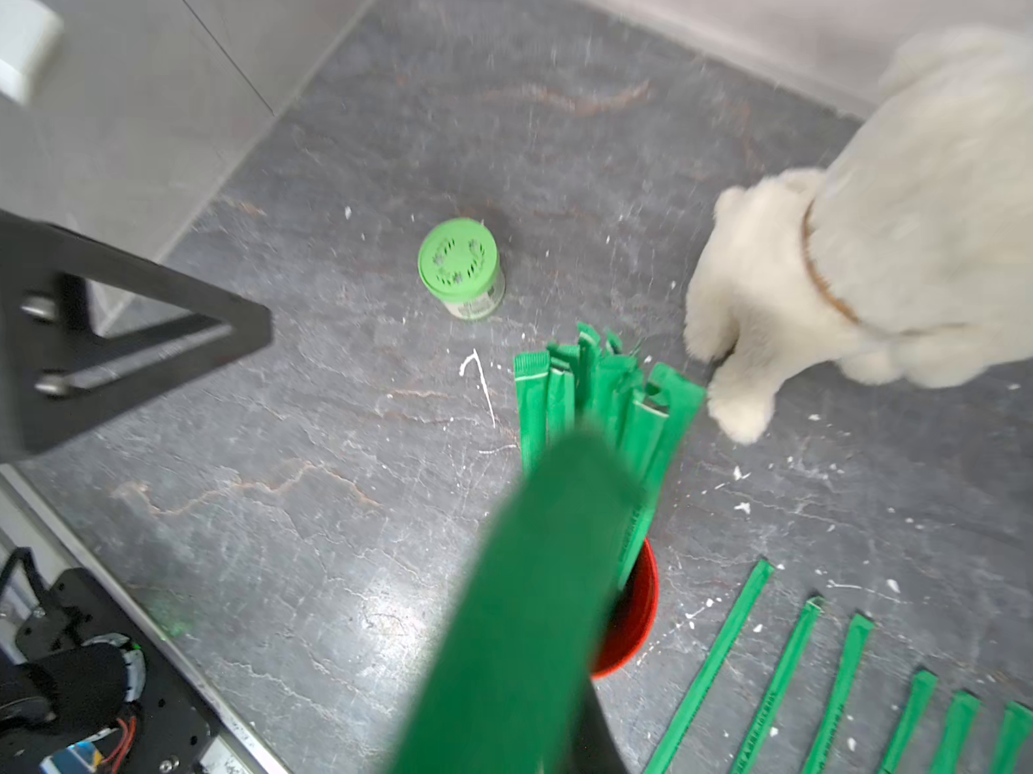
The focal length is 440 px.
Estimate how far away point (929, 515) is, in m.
0.328
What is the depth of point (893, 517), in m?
0.330
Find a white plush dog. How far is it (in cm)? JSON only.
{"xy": [898, 264], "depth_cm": 19.6}
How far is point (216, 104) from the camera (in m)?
0.492
